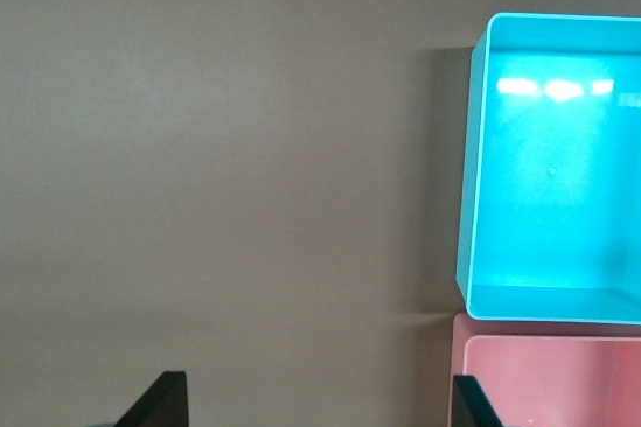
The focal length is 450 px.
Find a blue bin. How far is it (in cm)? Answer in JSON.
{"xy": [592, 107], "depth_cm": 55.8}
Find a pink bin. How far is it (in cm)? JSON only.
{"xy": [598, 393], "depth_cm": 60.2}
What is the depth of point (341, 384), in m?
0.607
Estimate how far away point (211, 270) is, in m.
0.587
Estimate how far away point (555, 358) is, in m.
0.596
